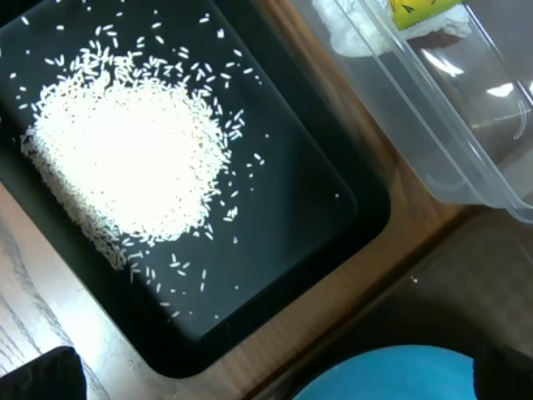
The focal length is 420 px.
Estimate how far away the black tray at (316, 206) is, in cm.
28.2
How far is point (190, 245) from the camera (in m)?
0.29
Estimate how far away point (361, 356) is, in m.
0.29
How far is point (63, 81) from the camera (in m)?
0.28
